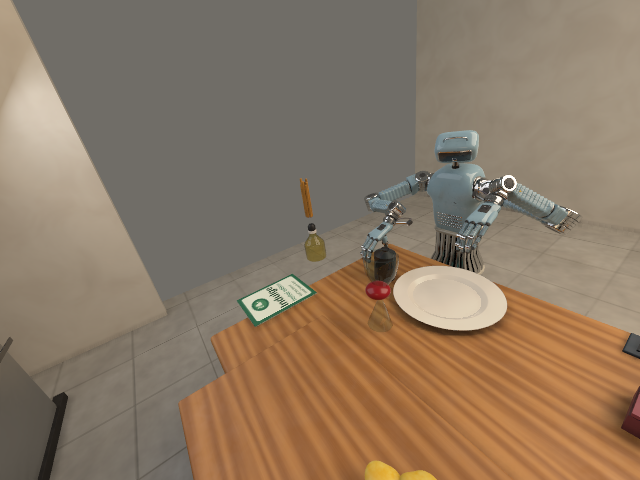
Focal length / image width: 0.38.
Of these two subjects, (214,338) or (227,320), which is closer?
(214,338)

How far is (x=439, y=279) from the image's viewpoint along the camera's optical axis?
1213 mm

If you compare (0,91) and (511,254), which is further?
(511,254)

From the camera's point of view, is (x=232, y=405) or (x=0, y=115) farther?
(x=0, y=115)

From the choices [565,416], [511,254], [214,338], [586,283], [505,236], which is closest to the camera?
[565,416]

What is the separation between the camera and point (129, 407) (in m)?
1.720

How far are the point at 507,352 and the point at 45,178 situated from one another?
280.7 cm

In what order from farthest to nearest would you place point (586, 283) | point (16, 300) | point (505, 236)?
point (505, 236), point (586, 283), point (16, 300)

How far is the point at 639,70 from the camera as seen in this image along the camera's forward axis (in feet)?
7.619

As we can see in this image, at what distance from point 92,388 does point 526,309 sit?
2699mm

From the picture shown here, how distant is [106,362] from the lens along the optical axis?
211.1cm

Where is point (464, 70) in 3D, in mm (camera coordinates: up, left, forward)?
(2193, -1870, 3417)

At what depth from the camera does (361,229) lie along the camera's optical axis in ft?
12.202

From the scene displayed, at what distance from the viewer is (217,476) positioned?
62.4 cm

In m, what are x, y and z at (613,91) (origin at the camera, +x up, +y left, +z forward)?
(1.396, -2.758, 2.482)

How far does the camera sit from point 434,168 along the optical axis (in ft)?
13.934

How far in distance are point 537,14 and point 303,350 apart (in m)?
3.962

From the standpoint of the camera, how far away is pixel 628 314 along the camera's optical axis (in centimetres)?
181.7

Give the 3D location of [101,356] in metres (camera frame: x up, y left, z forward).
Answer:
(-0.962, 1.804, 2.180)

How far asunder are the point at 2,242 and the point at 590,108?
5118mm

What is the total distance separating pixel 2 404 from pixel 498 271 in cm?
348.5

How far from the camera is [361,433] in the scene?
0.663 meters

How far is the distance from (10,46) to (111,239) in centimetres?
130.0
